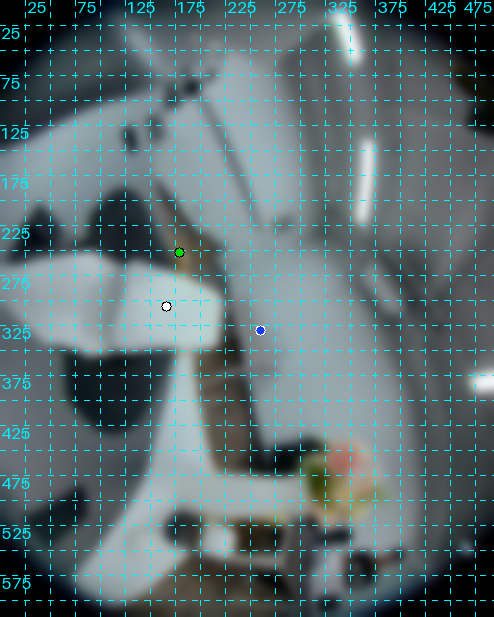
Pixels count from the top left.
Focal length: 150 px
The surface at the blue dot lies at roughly 1.75 meters from the camera.
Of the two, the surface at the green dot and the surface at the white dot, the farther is the surface at the green dot.
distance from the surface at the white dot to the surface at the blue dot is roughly 1.70 meters
